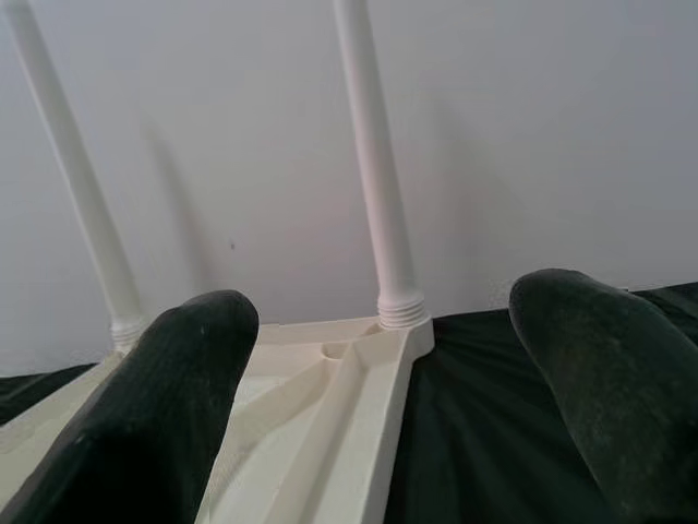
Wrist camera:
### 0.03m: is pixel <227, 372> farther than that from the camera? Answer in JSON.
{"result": true}

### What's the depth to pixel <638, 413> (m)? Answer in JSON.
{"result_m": 0.063}

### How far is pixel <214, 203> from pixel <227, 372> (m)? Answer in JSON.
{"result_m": 0.548}

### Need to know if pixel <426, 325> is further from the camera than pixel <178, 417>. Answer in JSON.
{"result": true}

